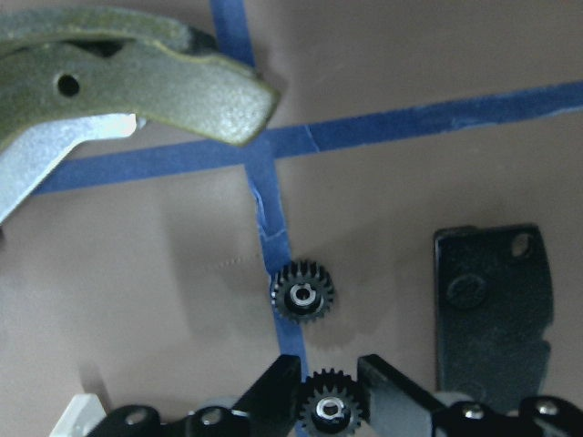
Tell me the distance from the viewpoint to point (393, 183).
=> 146mm
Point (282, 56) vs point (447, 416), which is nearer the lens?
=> Point (447, 416)
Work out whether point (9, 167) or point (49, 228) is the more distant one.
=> Point (49, 228)
